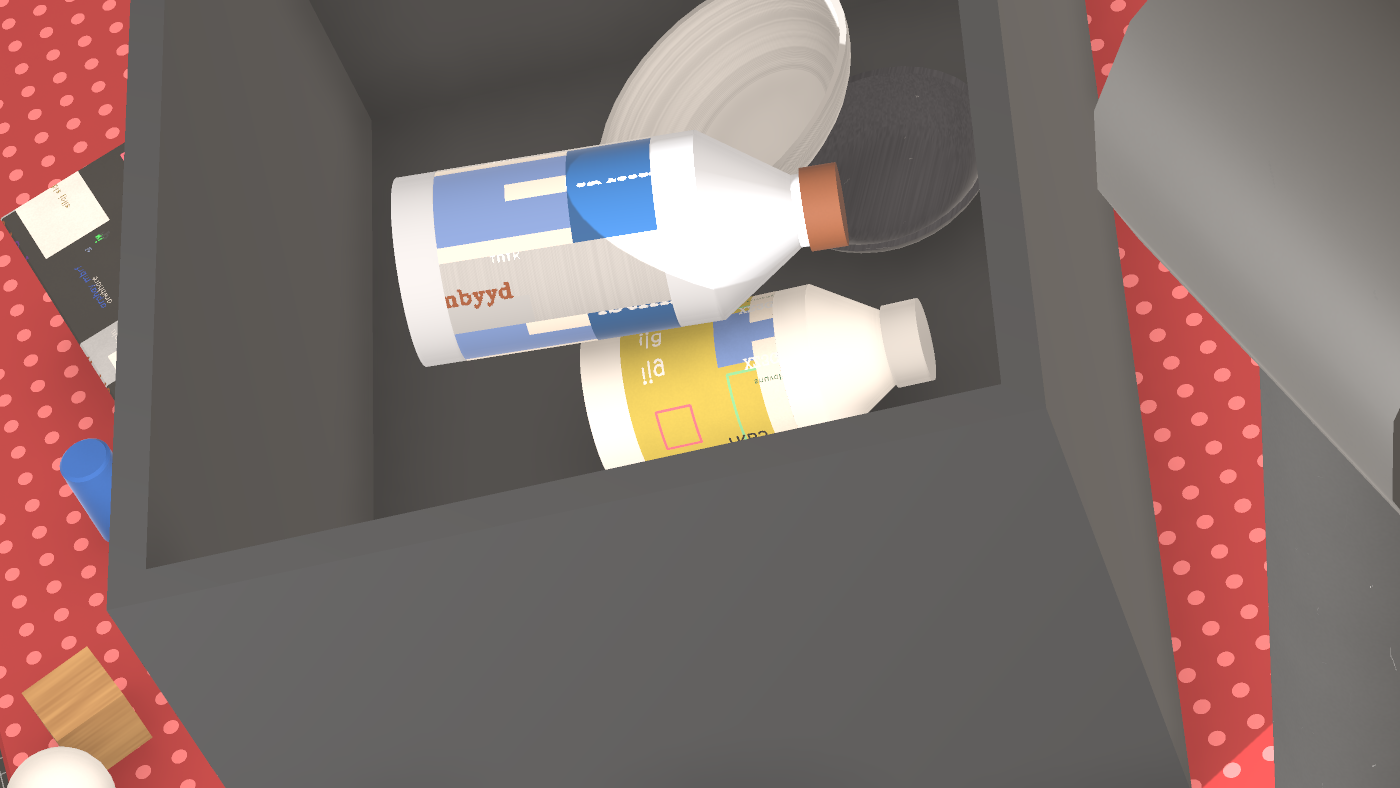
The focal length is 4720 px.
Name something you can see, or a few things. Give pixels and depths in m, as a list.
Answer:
- bowl (743, 79): 1.799 m

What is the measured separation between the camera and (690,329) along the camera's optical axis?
168.2cm

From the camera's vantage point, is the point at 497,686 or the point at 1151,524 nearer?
the point at 497,686

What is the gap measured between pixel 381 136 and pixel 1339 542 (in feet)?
3.18

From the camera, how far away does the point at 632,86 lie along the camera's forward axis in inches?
70.97

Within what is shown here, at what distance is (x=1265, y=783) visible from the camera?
1570mm

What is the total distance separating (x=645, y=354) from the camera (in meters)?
1.68

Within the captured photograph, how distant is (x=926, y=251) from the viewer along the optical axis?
1.75 m

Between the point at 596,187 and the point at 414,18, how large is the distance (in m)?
0.21

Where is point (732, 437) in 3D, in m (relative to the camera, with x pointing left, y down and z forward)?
(-0.012, 0.015, 1.679)

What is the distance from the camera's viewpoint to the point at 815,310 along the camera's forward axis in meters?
1.67

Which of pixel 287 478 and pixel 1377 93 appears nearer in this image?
pixel 1377 93

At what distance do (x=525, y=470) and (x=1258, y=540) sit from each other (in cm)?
28.0

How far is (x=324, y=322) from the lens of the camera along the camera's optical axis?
1.74m

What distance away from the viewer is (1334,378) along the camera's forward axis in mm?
870

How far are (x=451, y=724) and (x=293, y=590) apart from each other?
3.48 inches

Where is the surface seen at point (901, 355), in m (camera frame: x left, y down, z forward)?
(-0.071, -0.014, 1.673)
